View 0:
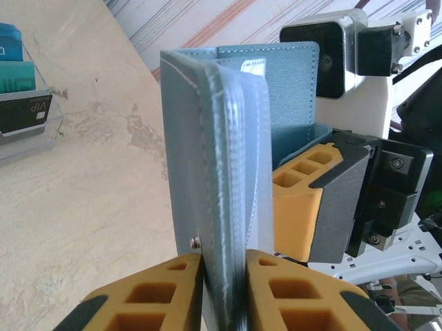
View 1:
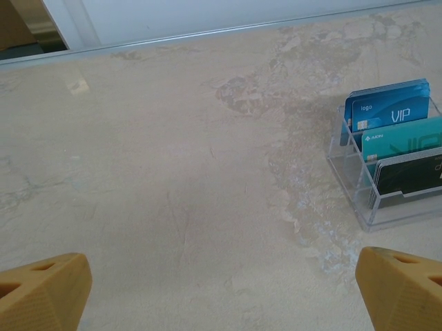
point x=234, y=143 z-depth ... 0.34 m
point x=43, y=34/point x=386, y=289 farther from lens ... Point x=43, y=34
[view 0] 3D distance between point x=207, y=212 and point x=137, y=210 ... 0.36 m
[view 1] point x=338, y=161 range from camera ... 0.31 m
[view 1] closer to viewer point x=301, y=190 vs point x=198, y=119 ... Point x=301, y=190
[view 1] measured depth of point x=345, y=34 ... 0.46 m
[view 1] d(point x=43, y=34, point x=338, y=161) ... 0.57 m
